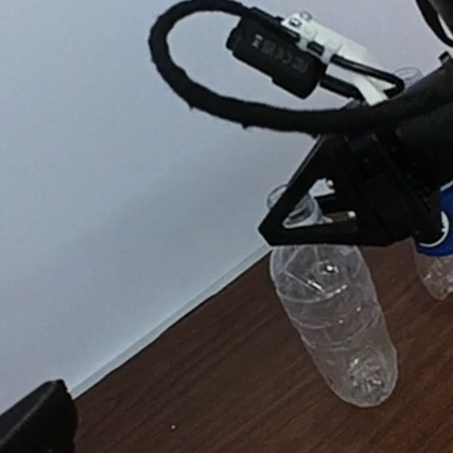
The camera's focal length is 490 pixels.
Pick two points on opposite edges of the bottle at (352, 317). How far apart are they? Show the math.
True size ≈ 6.0 cm
Edges: (301, 334), (380, 308)
Size in pixels = sqrt((380 - 301)^2 + (334 - 308)^2) = 83 px
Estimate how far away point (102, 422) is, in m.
0.47
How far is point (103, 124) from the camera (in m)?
0.51
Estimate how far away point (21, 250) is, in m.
0.48
